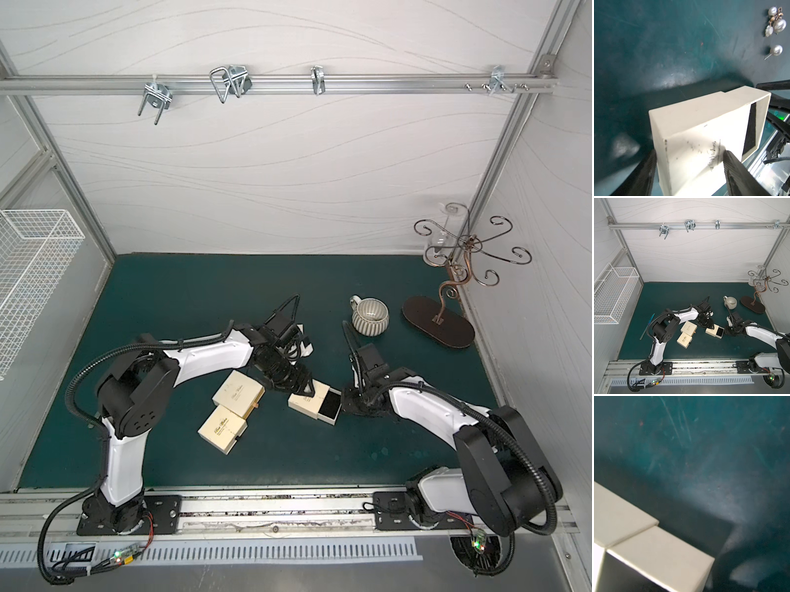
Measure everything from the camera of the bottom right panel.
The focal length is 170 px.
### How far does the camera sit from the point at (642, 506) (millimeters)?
It's roughly 116 millimeters from the lens.

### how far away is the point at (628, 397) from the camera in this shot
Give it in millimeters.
I'd estimate 109 millimeters.

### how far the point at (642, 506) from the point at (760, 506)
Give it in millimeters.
Roughly 73 millimeters in a straight line.

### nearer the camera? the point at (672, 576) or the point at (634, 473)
The point at (672, 576) is in front.

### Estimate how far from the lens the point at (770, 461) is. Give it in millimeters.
Approximately 78 millimeters.

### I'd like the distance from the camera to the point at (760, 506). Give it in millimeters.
82 millimeters from the camera.

